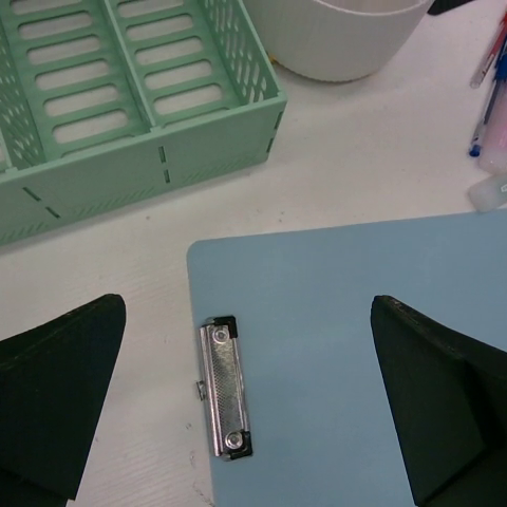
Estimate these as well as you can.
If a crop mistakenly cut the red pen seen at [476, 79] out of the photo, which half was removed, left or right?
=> right
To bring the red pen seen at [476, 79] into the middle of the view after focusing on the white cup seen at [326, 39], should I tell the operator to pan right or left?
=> right
